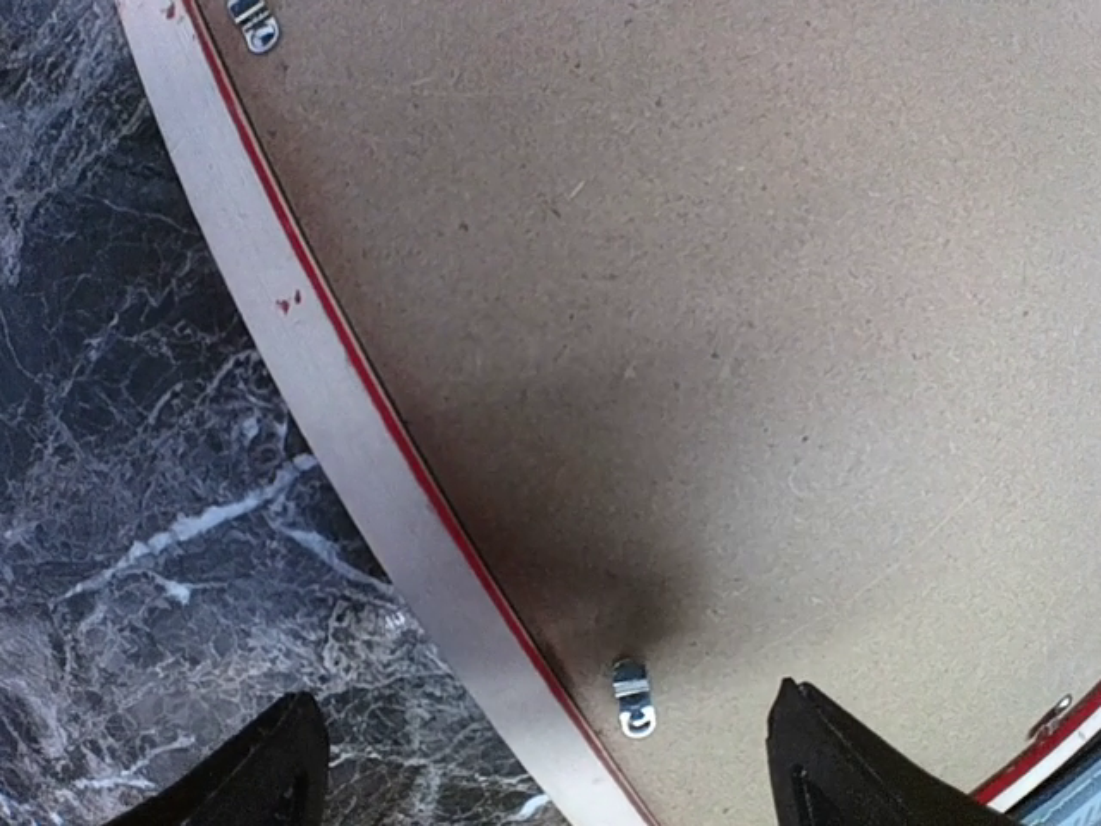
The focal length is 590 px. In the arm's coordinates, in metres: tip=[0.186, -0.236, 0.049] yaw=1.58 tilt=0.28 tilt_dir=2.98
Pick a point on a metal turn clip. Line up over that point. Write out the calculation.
Metal turn clip: pixel (628, 675)
Going straight down, the gripper lands at: (543, 666)
Offset right in the image ~ 0.019 m
Offset up in the image ~ -0.008 m
Image right, in the arm's axes = (cos(yaw), sin(yaw)) = (cos(1.58), sin(1.58)) = (-0.009, 1.000)
Image up, in the arm's axes = (-sin(yaw), cos(yaw)) = (-1.000, -0.009)
Move = offset right * image right + offset up * image up = 0.019 * (-0.009, 1.000) + (-0.008) * (-1.000, -0.009) = (0.008, 0.019) m
Goal = tip + move = (0.186, -0.236) + (0.008, 0.019) = (0.194, -0.217) m
Length of the move = sqrt(0.008**2 + 0.019**2) = 0.021 m
Lined up already (within 0.02 m)? 0.021 >= 0.02, so no
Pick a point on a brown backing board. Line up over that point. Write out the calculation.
Brown backing board: pixel (716, 288)
Going straight down, the gripper lands at: (543, 666)
Offset right in the image ~ 0.036 m
Offset up in the image ~ 0.075 m
Image right, in the arm's axes = (cos(yaw), sin(yaw)) = (cos(1.58), sin(1.58)) = (-0.009, 1.000)
Image up, in the arm's axes = (-sin(yaw), cos(yaw)) = (-1.000, -0.009)
Move = offset right * image right + offset up * image up = 0.036 * (-0.009, 1.000) + 0.075 * (-1.000, -0.009) = (-0.075, 0.035) m
Goal = tip + move = (0.186, -0.236) + (-0.075, 0.035) = (0.111, -0.201) m
Length of the move = sqrt((-0.075)**2 + 0.035**2) = 0.083 m
Lined up already (within 0.02 m)? 0.083 >= 0.02, so no
